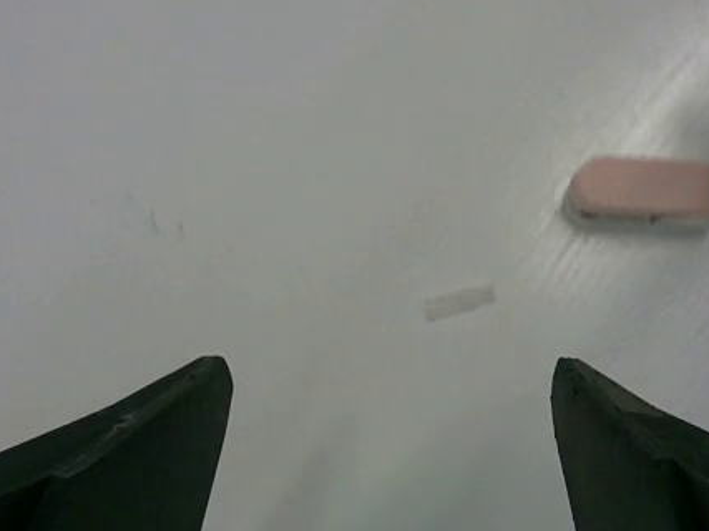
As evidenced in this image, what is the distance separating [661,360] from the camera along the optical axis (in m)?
0.280

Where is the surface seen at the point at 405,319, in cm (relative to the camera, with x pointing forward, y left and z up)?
(31.2, -2.5, -2.6)

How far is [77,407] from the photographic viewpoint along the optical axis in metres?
0.351

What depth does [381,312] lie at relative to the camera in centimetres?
31.5

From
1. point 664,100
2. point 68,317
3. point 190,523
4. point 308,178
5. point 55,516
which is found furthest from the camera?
point 68,317

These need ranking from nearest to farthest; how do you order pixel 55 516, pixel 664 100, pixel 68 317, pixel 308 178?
pixel 55 516 → pixel 664 100 → pixel 308 178 → pixel 68 317

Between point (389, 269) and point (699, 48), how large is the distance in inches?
7.00

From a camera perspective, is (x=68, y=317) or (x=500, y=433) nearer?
(x=500, y=433)

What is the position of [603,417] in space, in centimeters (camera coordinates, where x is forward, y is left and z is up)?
(10.5, -4.2, -2.6)

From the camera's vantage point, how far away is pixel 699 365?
27.5 centimetres

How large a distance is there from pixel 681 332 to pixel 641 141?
9.0cm

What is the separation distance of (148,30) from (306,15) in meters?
0.089

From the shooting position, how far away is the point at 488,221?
0.307 metres

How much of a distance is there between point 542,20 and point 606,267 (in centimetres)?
12.4

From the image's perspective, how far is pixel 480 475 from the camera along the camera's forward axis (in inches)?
11.58

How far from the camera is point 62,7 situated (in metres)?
0.382

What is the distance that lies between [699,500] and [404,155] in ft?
0.873

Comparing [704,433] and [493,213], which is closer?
[704,433]

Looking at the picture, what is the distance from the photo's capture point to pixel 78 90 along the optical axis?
1.223ft

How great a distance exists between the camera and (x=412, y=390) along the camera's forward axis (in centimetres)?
30.7

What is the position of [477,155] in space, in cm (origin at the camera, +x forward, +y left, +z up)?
(31.2, -6.0, 5.3)

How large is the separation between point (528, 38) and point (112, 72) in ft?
0.729
